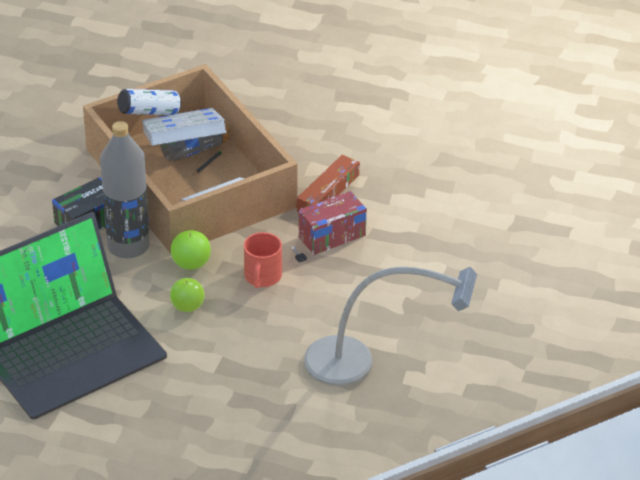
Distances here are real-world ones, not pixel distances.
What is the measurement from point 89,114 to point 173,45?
45.6cm

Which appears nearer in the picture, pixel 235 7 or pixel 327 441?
pixel 327 441

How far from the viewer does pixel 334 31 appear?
15.208ft

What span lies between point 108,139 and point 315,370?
73.5cm

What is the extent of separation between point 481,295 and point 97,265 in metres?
0.77

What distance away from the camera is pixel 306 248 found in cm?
406.4

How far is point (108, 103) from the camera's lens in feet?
13.89

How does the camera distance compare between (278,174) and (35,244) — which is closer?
(35,244)

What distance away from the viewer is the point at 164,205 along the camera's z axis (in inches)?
156.56

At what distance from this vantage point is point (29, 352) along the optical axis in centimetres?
381.0

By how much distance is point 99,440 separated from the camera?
3658mm

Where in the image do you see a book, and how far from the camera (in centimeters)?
(183, 126), 404.5 centimeters

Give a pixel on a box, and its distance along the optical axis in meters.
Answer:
(330,182), 4.163 meters

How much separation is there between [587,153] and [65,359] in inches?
49.77

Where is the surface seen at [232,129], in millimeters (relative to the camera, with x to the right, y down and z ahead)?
(-191, -241, 4292)

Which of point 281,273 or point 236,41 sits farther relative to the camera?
point 236,41

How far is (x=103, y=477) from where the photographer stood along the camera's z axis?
3.59 m

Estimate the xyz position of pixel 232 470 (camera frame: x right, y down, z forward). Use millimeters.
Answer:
(-161, 423, 3607)

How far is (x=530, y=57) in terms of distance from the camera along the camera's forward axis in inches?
179.85
